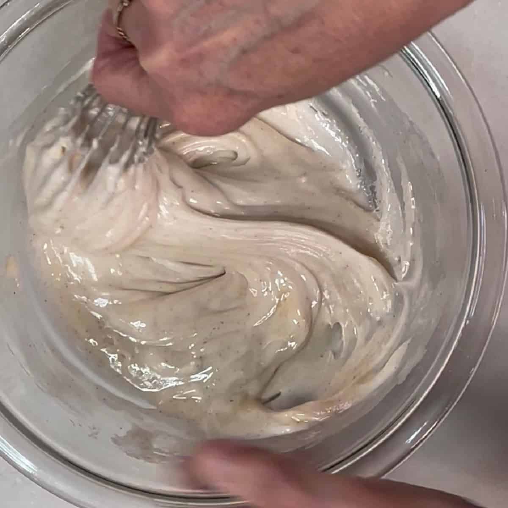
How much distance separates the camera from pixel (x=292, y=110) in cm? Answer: 57.4cm
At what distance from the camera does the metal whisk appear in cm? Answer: 52.3cm
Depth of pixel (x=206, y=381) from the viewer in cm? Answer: 56.1cm
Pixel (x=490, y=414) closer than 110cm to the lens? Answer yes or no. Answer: Yes
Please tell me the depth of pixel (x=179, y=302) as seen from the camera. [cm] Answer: 56.1cm
